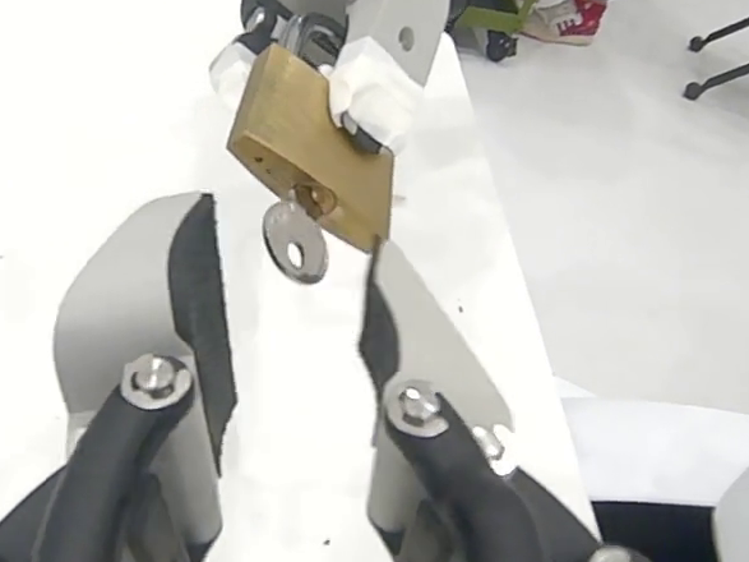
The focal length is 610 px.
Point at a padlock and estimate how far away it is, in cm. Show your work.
Position in the image: (303, 144)
Opposite edges: (247, 92), (391, 209)
Size in pixels = sqrt((391 - 247)^2 + (209 - 92)^2) = 186 px
Physical size ≈ 4.3 cm
Distance from the camera = focal length * physical size / size in pixels = 610 * 4.3 / 186 = 14.1 cm
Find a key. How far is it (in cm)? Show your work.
Position in the image: (297, 248)
Opposite edges: (276, 203), (315, 282)
Size in pixels = sqrt((315 - 276)^2 + (282 - 203)^2) = 88 px
Physical size ≈ 1.8 cm
Distance from the camera = focal length * physical size / size in pixels = 610 * 1.8 / 88 = 12.5 cm
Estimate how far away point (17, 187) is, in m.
0.38
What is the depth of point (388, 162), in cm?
15.1
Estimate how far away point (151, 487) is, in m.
0.08
